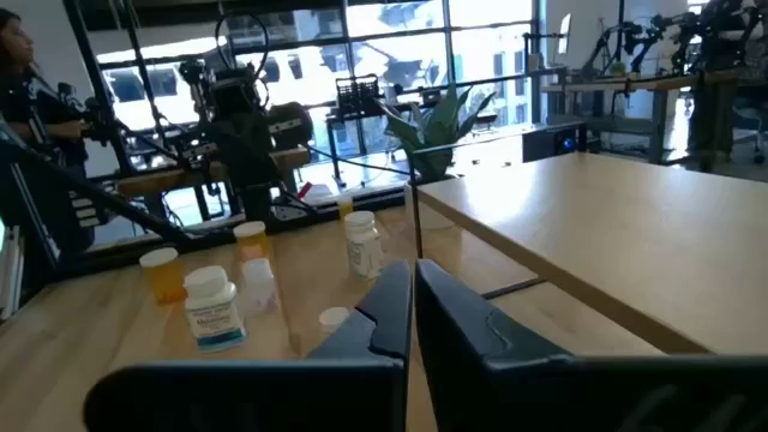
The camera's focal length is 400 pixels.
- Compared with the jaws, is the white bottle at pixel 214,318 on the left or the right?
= left
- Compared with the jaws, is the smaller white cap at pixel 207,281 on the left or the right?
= left
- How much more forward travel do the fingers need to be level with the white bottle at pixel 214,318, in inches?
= 9.6
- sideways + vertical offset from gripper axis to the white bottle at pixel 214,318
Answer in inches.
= left by 7.4; down by 7.1
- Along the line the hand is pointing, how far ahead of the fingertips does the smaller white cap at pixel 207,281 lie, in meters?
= 0.254
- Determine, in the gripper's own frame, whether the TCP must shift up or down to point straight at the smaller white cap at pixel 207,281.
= down
